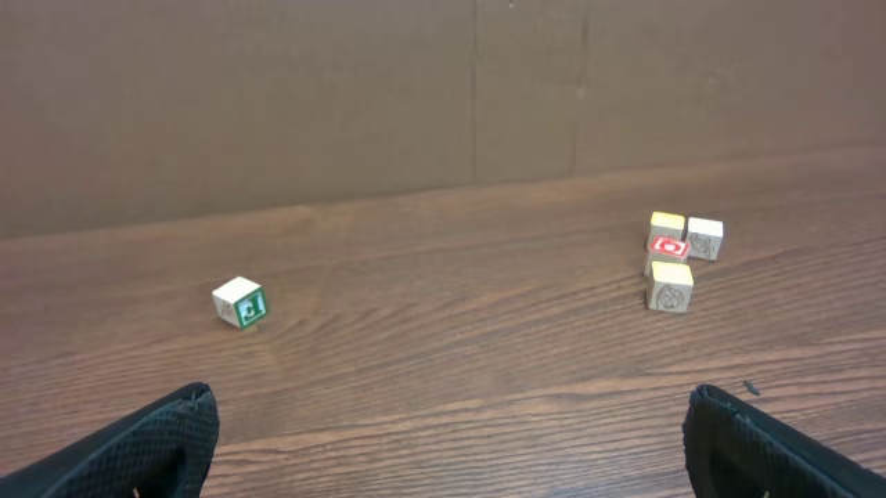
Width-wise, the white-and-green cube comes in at 4.2 cm.
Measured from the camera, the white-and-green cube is 36.8 cm away.
